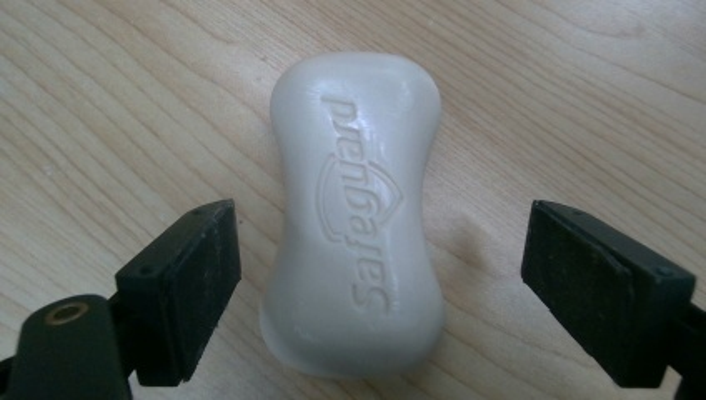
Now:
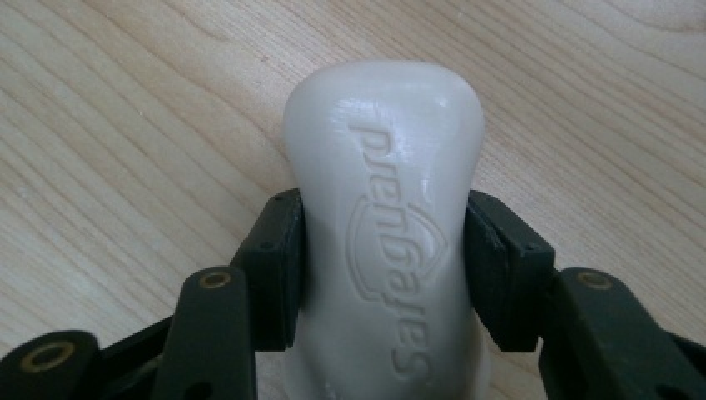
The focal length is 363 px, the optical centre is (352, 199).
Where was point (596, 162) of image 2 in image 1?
[553, 144]
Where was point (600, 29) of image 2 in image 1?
[550, 34]
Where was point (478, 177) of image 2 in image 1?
[450, 156]
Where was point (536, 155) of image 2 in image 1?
[500, 138]
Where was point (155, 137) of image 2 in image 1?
[167, 123]
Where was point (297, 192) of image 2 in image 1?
hidden
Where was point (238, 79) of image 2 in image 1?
[242, 74]
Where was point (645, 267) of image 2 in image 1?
hidden
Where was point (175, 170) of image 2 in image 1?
[184, 151]
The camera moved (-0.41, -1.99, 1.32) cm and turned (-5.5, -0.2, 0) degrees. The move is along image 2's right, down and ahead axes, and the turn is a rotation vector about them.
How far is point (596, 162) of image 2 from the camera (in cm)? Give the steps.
Match in image 1: (553, 144)
Lens distortion: small
Without the rotation = (553, 144) rotated by (5.5, 0.2, 0) degrees = (559, 108)
Disparity in y = 108 − 162 = -54 px
Pixels from centre = 108 − 199 = -91 px
Depth = (focal length × move down − pixels from centre × move ahead) ÷ disparity = (363 × (-1.99) − (-91) × 1.32) ÷ (-54) = (-722.37 − (-120.12)) ÷ (-54) = -602.25 ÷ (-54) = 11.2 cm
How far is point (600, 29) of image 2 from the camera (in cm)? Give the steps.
Match in image 1: (550, 34)
Lens distortion: small
Without the rotation = (550, 34) rotated by (5.5, 0.2, 0) degrees = (562, -10)
Disparity in y = -10 − 29 = -39 px
Pixels from centre = -10 − 199 = -209 px
Depth = (focal length × move down − pixels from centre × move ahead) ÷ disparity = (363 × (-1.99) − (-209) × 1.32) ÷ (-39) = (-722.37 − (-275.88)) ÷ (-39) = -446.49 ÷ (-39) = 11.4 cm
